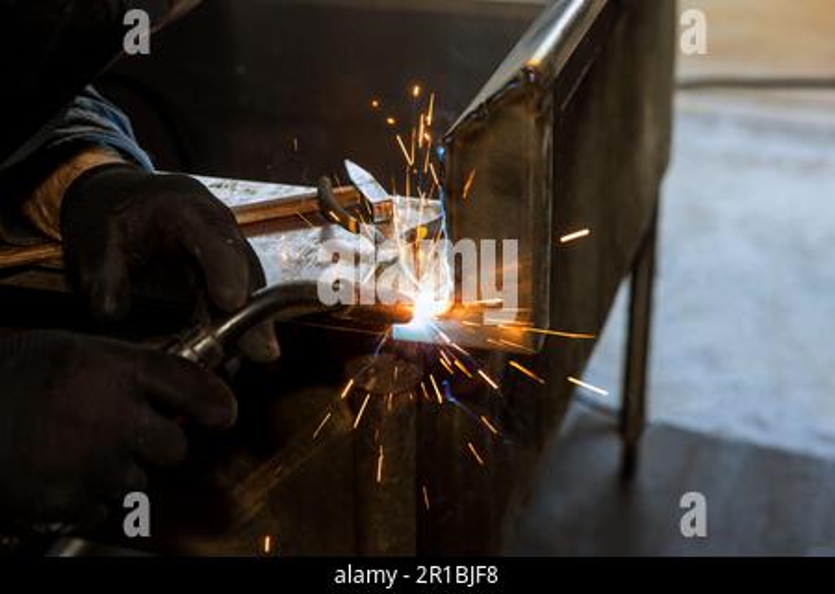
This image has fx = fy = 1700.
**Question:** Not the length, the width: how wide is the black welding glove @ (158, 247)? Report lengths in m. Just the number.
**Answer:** 0.12

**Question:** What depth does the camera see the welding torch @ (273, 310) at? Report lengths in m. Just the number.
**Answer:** 1.23

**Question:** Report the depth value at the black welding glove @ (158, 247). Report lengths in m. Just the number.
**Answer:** 1.34

